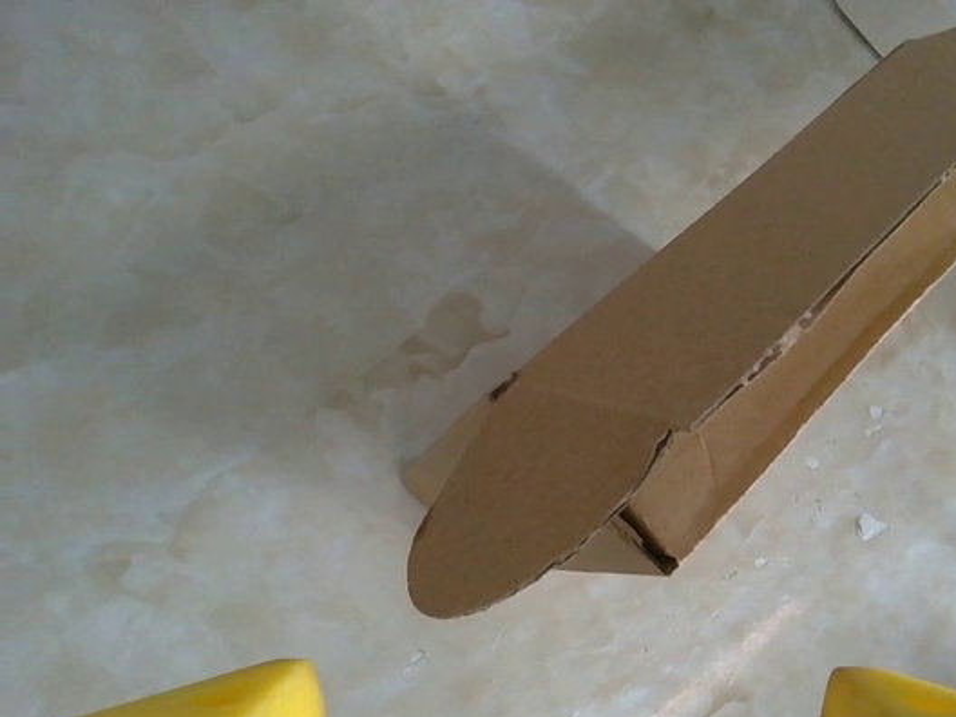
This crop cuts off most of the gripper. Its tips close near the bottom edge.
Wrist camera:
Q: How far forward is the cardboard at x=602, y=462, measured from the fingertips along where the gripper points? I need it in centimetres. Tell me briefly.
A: It's 2.7 cm.
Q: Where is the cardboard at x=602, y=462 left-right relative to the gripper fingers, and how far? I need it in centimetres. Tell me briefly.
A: Something like 0.4 cm right.
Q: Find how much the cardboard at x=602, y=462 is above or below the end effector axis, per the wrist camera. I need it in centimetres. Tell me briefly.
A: It's 2.1 cm up.
